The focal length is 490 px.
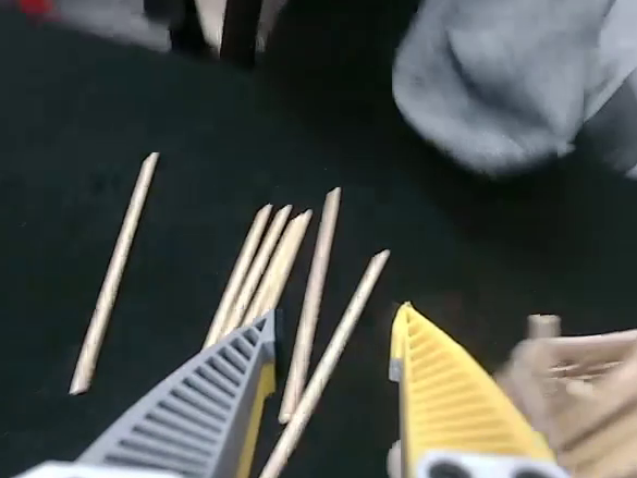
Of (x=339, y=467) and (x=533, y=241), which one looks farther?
(x=533, y=241)

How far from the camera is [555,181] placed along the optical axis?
1.474 feet

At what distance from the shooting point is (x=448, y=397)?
0.314 feet

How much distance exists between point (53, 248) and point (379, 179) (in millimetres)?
249

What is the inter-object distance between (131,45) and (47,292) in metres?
0.24

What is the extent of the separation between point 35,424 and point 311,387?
0.517 ft

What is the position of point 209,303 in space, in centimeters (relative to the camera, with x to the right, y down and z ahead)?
(-7.3, 4.3, 33.1)

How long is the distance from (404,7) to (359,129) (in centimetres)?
14.2

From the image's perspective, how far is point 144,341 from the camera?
1.013ft

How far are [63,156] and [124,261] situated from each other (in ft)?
0.34

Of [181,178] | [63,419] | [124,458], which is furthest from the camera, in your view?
[181,178]

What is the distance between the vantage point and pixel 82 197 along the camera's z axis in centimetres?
35.5

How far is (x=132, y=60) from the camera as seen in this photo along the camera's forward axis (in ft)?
1.42

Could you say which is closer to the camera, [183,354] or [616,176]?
[183,354]

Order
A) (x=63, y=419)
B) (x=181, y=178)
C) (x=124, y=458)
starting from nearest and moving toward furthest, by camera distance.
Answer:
(x=124, y=458) → (x=63, y=419) → (x=181, y=178)

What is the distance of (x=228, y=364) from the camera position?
0.10m

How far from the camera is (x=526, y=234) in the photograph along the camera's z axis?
0.41 meters

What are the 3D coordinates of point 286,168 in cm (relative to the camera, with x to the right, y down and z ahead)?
(-2.6, -5.8, 40.1)

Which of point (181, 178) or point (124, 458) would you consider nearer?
point (124, 458)

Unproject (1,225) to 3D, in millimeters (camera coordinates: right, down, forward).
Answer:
(-216, -9, 335)

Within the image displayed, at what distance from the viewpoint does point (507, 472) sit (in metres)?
0.07

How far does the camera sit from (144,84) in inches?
16.58

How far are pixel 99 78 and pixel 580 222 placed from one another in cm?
42.7
